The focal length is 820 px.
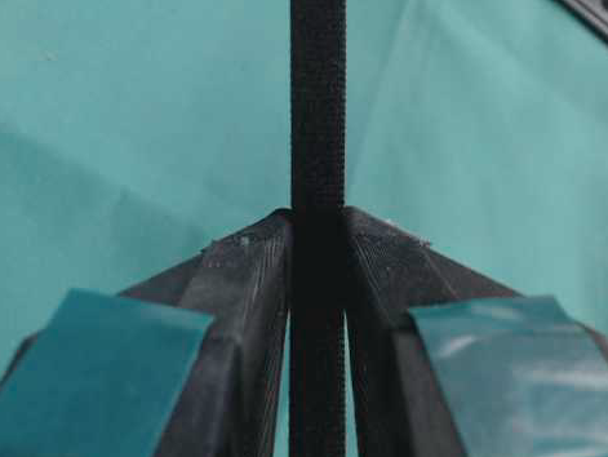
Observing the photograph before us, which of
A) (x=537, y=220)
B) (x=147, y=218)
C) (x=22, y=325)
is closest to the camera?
(x=22, y=325)

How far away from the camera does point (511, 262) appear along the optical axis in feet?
1.738

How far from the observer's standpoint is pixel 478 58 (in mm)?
613

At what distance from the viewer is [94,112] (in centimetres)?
40.5

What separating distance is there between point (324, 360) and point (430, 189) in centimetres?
37.1

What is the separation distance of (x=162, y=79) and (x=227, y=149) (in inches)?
2.02

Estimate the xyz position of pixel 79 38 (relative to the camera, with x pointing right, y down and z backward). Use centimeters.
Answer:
(-11.6, -9.8, -41.9)

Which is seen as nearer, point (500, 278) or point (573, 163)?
point (500, 278)

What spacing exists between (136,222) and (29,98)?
78 millimetres

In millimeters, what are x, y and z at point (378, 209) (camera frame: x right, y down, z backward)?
(44, -11, -485)

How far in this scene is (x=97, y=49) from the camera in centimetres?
42.2

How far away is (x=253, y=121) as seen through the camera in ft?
1.513

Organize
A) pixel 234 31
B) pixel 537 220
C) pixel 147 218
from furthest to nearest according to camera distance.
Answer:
pixel 537 220, pixel 234 31, pixel 147 218

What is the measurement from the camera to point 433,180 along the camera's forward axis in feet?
1.720

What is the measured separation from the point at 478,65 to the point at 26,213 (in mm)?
373

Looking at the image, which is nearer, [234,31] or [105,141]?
[105,141]

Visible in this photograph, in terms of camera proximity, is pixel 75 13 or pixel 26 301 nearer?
pixel 26 301

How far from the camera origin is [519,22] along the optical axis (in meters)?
0.668

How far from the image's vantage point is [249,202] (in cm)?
43.4

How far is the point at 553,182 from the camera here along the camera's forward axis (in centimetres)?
59.5

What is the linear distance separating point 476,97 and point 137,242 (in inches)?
12.07

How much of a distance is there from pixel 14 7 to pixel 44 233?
12.5 cm

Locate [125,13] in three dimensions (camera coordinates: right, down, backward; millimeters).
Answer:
(-98, -118, -445)
